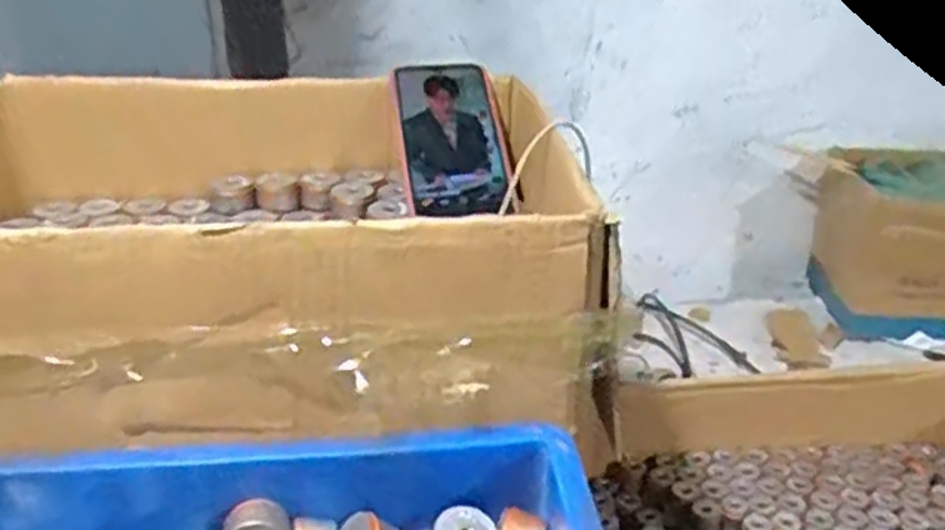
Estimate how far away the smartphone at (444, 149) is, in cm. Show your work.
Edge pixels: (451, 63), (451, 216)
Physical span across the view ~ 11.6 cm
Span in pixels = 216 - 63 = 153 px
Focal length ~ 880 px
Depth = focal length * physical span / span in pixels = 880 * 11.6 / 153 = 66.7 cm
